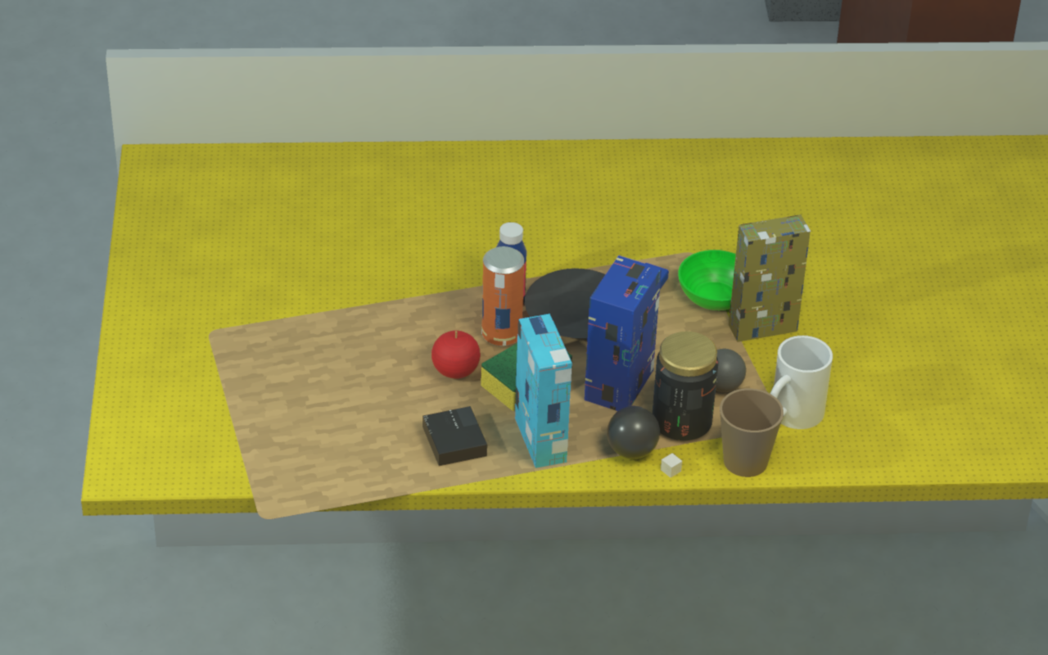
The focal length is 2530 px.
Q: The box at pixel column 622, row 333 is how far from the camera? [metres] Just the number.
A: 3.16
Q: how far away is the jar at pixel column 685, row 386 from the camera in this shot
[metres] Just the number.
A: 3.15
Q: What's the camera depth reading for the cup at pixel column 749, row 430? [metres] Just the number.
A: 3.19
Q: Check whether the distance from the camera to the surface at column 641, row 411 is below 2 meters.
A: no
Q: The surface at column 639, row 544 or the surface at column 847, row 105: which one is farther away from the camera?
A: surface at column 639, row 544
